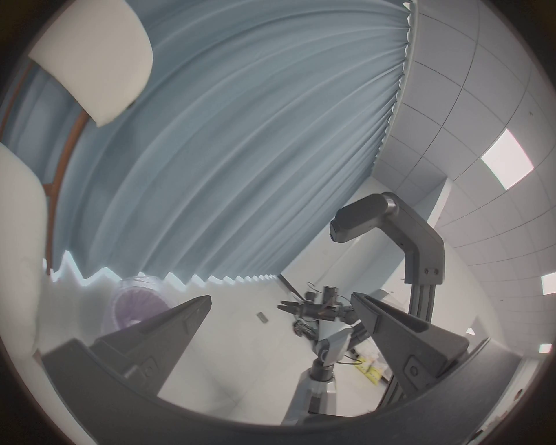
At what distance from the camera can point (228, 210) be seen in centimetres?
77.5

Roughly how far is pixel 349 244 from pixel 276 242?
1658 mm

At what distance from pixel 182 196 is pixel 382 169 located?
2948 mm

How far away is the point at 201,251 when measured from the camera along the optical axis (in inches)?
30.89

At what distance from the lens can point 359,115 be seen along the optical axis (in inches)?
35.14

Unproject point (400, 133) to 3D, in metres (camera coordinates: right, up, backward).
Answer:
(1.676, 1.218, -1.504)

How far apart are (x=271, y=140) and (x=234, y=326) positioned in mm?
1146

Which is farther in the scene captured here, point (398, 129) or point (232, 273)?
point (398, 129)

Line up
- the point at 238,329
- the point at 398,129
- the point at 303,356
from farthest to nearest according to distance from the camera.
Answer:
the point at 398,129
the point at 303,356
the point at 238,329

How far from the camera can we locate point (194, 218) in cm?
59.9

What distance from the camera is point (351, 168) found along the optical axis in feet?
5.064

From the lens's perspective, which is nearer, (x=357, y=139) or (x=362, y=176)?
(x=357, y=139)

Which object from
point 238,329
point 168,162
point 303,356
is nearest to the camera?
point 168,162

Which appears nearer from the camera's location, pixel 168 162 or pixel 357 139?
pixel 168 162

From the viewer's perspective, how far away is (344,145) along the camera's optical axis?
107.0 centimetres

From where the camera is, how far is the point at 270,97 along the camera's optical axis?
451 millimetres

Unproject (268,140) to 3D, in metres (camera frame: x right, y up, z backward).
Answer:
(-0.040, 0.356, -0.605)

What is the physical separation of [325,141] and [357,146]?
0.713 m

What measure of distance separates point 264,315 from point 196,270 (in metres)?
0.825

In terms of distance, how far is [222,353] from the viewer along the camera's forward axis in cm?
62.6

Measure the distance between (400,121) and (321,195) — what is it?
5.100 feet

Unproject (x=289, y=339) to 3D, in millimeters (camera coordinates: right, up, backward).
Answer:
(113, -1105, -1200)

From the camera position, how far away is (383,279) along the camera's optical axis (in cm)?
136.4
